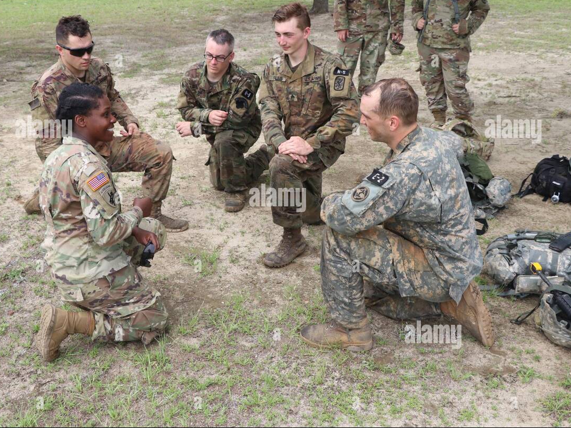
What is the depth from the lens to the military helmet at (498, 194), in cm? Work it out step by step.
Edge pixels: (498, 176), (498, 208)
Real size across the view ~ 30.3 cm
Apparent size = 208 - 176 = 32 px
Focal length ~ 560 px
Depth = focal length * real size / apparent size = 560 * 30.3 / 32 = 530.2 cm
